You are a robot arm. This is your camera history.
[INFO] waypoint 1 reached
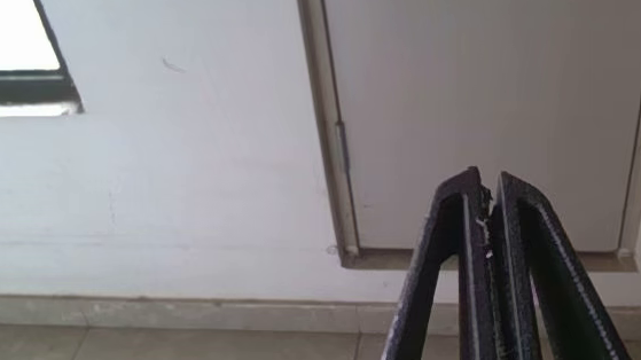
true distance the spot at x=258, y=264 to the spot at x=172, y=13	0.53 m
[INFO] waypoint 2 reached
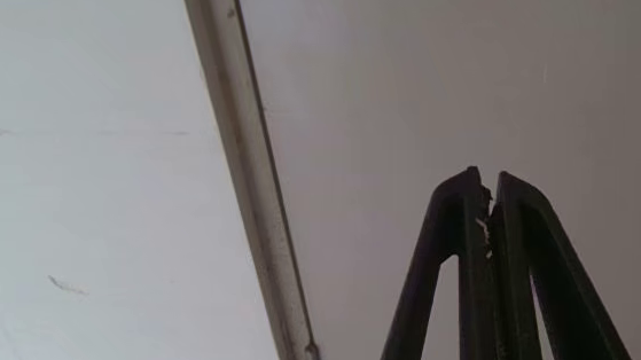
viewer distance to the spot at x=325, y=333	0.89 m
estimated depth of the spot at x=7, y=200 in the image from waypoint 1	1.53 m
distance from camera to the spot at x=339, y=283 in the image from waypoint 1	1.51 m
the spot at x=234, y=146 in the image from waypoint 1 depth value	1.35 m
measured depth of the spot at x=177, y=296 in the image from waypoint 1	1.62 m
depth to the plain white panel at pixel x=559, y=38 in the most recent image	0.62 m
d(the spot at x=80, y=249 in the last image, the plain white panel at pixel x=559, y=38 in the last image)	0.54 m
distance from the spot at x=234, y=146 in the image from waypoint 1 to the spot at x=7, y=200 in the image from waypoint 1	0.50 m
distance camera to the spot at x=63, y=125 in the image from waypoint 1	1.39 m
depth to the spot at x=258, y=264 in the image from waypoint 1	1.52 m
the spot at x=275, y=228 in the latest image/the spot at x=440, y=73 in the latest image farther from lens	the spot at x=275, y=228 in the latest image
